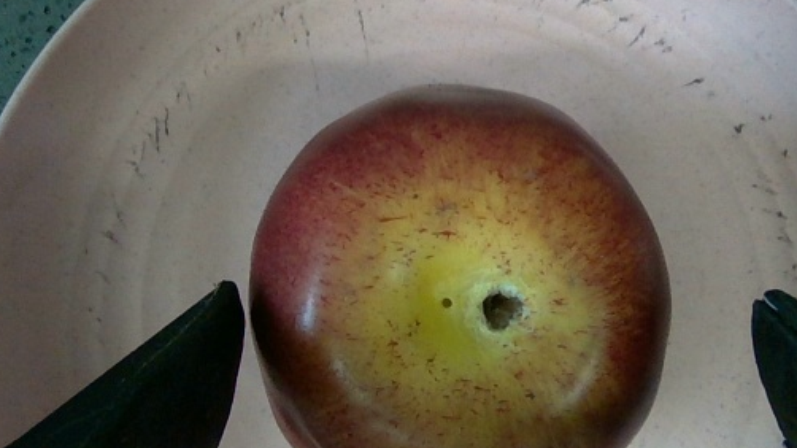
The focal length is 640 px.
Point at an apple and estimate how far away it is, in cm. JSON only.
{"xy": [461, 302], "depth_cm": 9.1}
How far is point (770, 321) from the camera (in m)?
0.096
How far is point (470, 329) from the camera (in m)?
0.090
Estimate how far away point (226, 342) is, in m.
0.093
